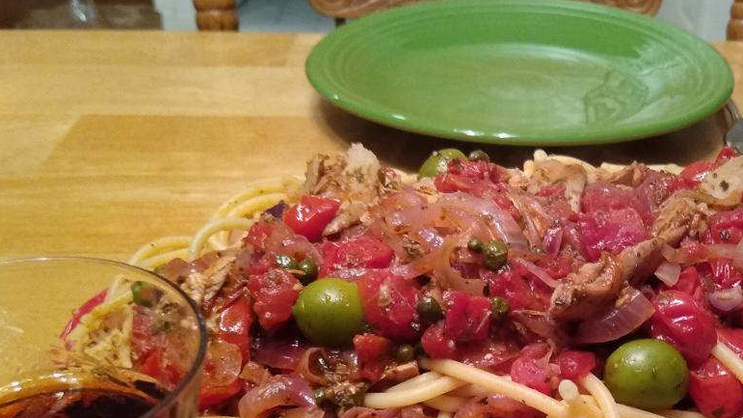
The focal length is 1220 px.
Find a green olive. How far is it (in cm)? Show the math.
Pixel: (647, 375)
Edge pixels: (606, 368), (688, 381)
Size in the image = √((688 − 606)² + (381 − 368)²) = 83 px
True size ≈ 2.7 cm
Distance from the camera = focal length × true size ÷ size in the image = 1220 × 2.7 ÷ 83 = 39.7 cm
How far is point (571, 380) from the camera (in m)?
0.399
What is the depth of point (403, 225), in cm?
43.2
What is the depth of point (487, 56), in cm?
72.5
